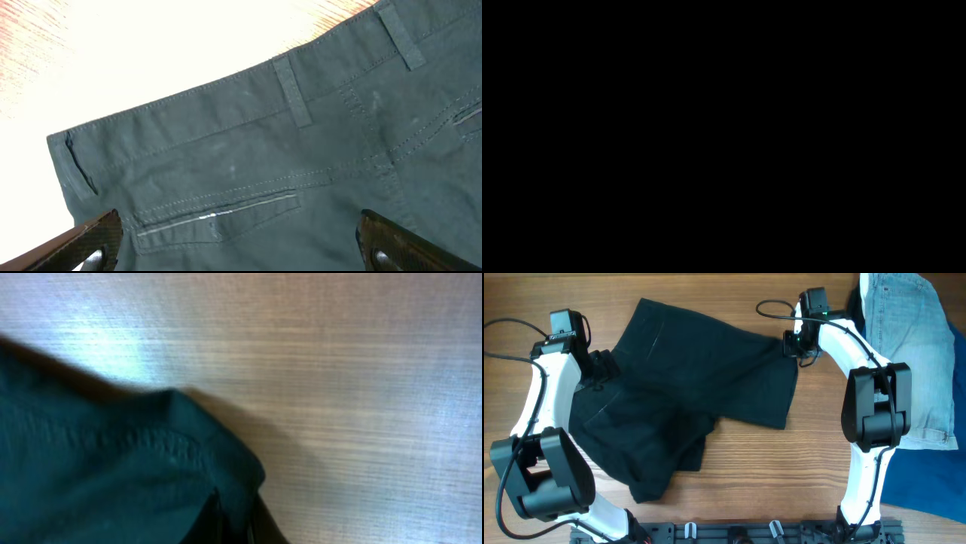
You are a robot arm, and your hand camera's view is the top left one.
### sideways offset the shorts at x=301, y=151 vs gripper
4.6cm right

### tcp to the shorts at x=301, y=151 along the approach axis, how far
Approx. 9.0cm

